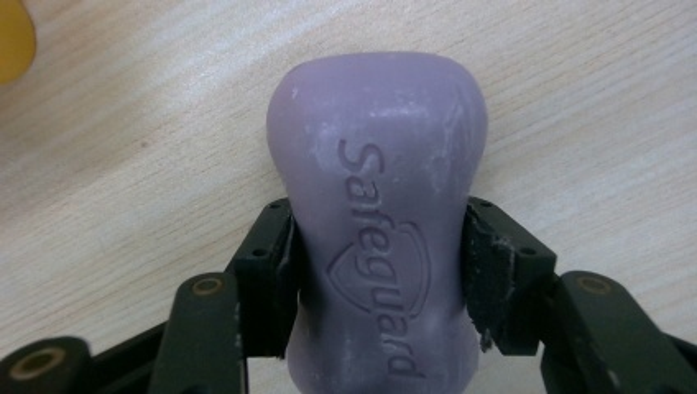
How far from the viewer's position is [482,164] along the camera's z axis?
0.11 meters

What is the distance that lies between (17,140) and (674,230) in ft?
0.66

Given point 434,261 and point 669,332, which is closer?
point 434,261

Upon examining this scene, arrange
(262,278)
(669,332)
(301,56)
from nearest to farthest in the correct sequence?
(262,278) < (301,56) < (669,332)

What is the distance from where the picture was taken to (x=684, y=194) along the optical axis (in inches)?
4.35

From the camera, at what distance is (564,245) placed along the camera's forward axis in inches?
4.45

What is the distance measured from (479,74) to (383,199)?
5.6 centimetres

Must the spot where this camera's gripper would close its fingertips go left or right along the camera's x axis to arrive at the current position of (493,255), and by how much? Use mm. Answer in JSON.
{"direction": "right", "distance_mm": 20}

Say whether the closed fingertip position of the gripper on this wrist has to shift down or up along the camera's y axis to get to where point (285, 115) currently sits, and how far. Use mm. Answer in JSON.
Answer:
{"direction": "up", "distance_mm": 24}

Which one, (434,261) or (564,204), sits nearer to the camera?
(434,261)

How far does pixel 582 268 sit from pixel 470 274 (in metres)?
0.06

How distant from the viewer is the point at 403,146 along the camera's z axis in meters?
0.07

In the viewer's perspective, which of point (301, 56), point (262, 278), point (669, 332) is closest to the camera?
point (262, 278)

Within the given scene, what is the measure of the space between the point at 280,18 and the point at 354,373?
9.2cm

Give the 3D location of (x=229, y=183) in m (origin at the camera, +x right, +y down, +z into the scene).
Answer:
(-0.035, -0.004, 0.106)

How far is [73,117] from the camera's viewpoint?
0.330 feet

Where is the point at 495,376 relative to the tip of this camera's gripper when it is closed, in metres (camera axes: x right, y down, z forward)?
(0.041, 0.054, 0.008)

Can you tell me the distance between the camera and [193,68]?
0.324 ft

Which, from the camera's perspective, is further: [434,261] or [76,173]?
[76,173]

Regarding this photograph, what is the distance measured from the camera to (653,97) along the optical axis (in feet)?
0.34

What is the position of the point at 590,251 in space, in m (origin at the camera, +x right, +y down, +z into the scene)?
(0.078, 0.018, 0.114)

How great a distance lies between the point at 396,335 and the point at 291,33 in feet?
0.27

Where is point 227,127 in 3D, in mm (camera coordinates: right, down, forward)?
(-35, -20, 102)

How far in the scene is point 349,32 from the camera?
0.10 meters

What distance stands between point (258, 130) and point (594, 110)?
0.10 metres

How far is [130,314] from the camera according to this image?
0.11 meters

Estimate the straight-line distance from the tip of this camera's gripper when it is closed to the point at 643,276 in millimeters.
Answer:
89
